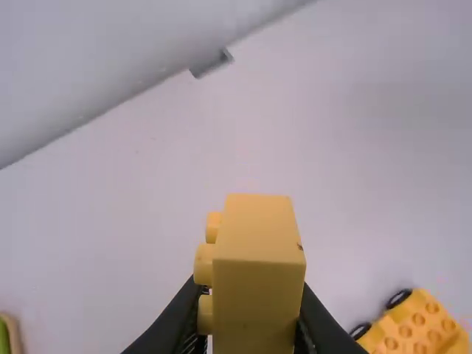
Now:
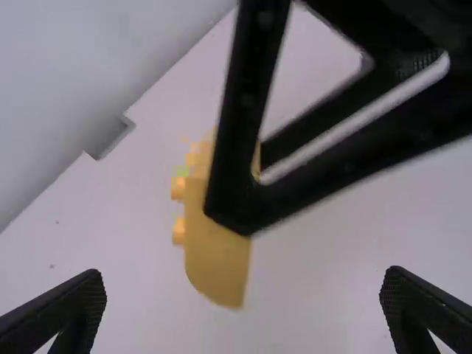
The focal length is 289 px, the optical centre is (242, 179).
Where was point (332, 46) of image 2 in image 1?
[430, 53]
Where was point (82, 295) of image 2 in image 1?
on the gripper
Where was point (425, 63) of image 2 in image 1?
moved
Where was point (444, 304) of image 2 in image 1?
on the gripper
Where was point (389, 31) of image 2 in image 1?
out of view
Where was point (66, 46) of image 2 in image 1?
out of view
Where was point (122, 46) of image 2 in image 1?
out of view
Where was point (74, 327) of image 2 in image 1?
on the gripper
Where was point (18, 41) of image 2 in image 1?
out of view
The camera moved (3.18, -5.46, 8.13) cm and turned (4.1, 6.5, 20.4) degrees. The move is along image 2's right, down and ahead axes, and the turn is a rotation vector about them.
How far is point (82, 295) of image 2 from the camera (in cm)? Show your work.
Match in image 1: it moves with the camera, so can't triangulate
Depth ≈ 8.2 cm
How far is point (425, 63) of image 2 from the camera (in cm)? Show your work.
Match in image 1: it moved, so can't triangulate
Depth ≈ 9.1 cm
